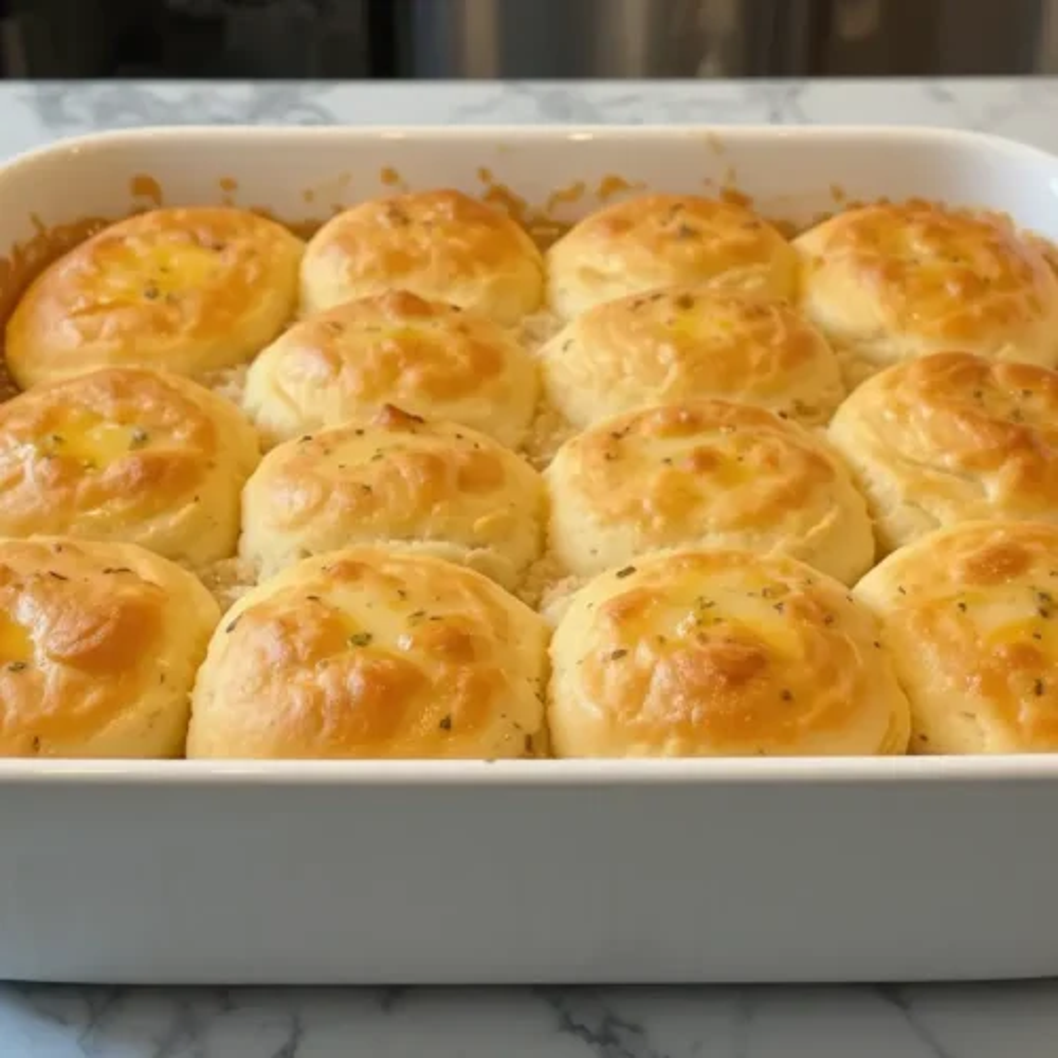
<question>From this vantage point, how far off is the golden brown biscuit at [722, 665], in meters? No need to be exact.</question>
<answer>Maybe 0.43 meters.</answer>
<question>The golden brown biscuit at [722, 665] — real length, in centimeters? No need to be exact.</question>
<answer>My estimate is 7 centimeters.</answer>
